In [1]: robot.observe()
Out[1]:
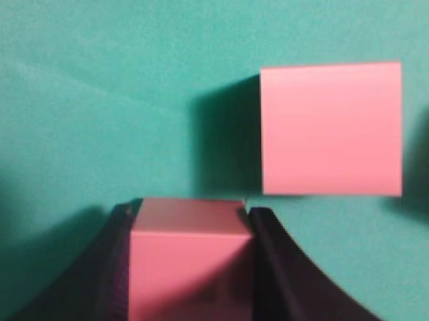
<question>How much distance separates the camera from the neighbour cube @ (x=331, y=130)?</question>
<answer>9.9 cm</answer>
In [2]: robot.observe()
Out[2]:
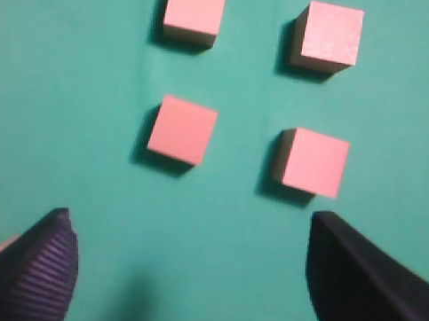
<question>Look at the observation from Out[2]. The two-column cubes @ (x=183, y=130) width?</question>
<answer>3.1 cm</answer>
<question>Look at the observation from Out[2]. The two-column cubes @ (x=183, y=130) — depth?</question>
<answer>23.2 cm</answer>
